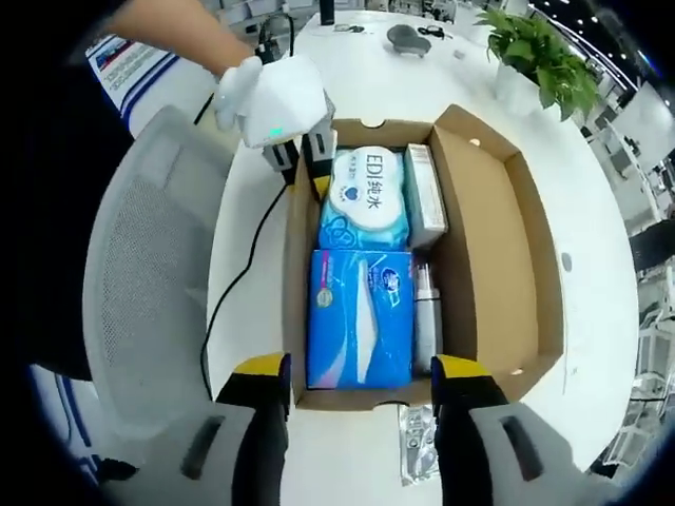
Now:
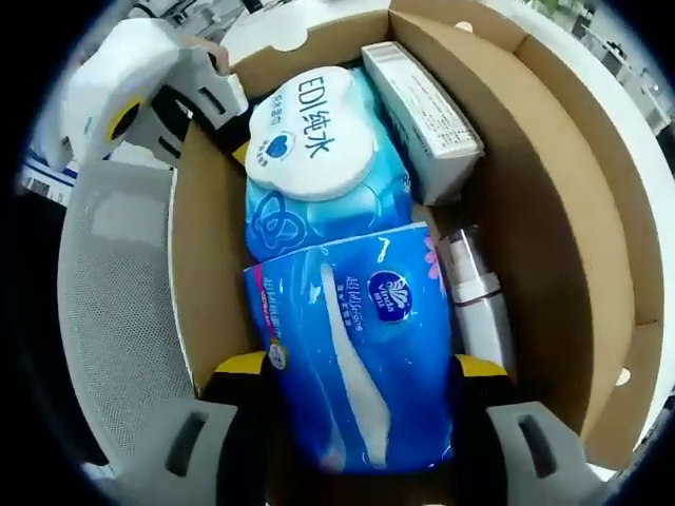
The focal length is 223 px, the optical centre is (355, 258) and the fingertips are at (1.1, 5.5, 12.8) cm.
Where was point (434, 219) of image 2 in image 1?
[414, 254]
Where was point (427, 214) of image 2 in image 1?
[412, 250]
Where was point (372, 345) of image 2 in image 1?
[377, 299]
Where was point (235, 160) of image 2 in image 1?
[311, 181]
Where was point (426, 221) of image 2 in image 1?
[411, 253]
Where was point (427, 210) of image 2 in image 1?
[412, 249]
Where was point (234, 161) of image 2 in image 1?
[310, 182]
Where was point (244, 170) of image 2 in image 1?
[320, 192]
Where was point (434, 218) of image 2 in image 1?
[414, 254]
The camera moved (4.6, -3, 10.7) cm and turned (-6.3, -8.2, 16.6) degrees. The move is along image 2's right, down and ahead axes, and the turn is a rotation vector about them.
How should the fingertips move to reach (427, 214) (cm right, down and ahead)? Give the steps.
Same point in image 1: (412, 250)
Lens distortion: too large to triangulate
Depth by eye ≈ 14.1 cm
Right of the camera ≈ 4.8 cm
Down from the camera ≈ -2.9 cm
From the fingertips = (right, down, depth) - fingertips = (4.8, -2.9, 14.1) - (1.1, 5.5, 12.8) = (3.7, -8.4, 1.3) cm
Would the fingertips close on that exact spot? no
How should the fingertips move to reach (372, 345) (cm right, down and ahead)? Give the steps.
Same point in image 1: (377, 299)
Lens distortion: small
Corrected for the turn = (377, 299) rotated by (6.3, 8.2, -16.6) degrees = (417, 262)
Shift in y = 262 - 345 = -83 px
Pixels from centre = 262 - 258 = 4 px
Depth = (focal length · move down - pixels from centre · move ahead) / shift = (223 · (-3) - 4 · 10.7) / (-83) = (-669 - 42.8) / (-83) = -711.8 / (-83) = 8.6 cm
Right of the camera ≈ 0.7 cm
Down from the camera ≈ 3.6 cm
From the fingertips = (right, down, depth) - fingertips = (0.7, 3.6, 8.6) - (1.1, 5.5, 12.8) = (-0.4, -1.9, -4.2) cm
Would the fingertips close on that exact spot? no
